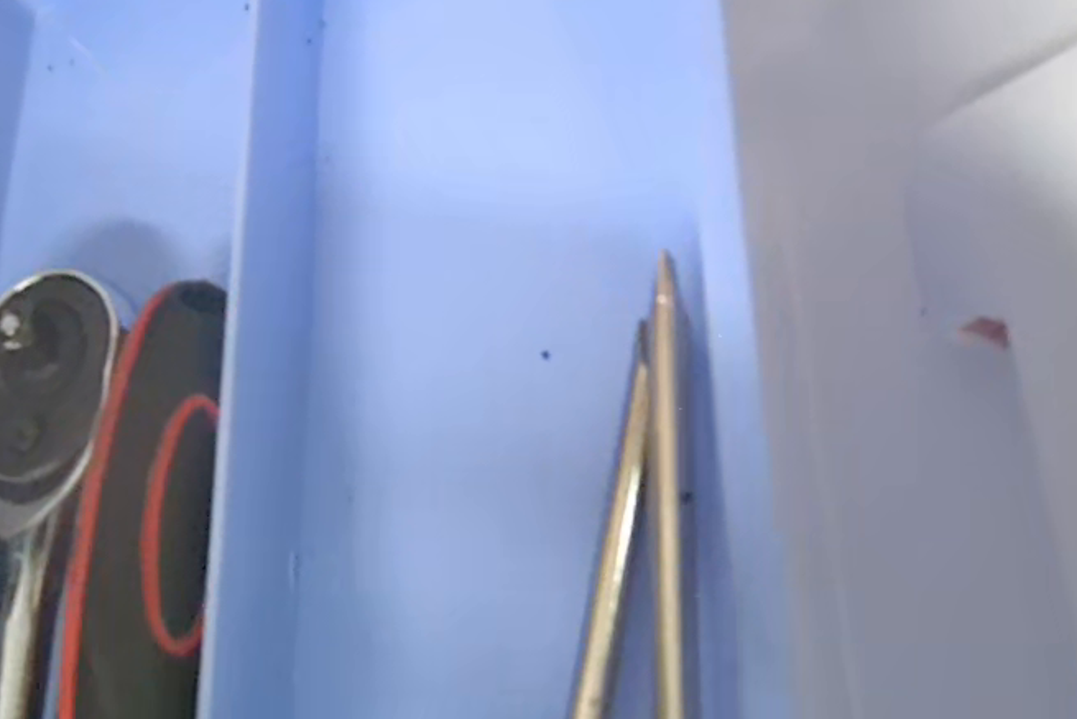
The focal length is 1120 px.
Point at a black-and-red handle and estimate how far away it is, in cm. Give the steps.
Location: (145, 515)
Edge pixels: (72, 552), (206, 564)
Apparent size = √((206 - 72)² + (564 - 552)²) = 135 px
Real size ≈ 1.7 cm
Distance = focal length · real size / apparent size = 1120 · 1.7 / 135 = 14.1 cm
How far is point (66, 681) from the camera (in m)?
0.14
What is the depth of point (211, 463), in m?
0.15
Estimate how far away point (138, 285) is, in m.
0.18
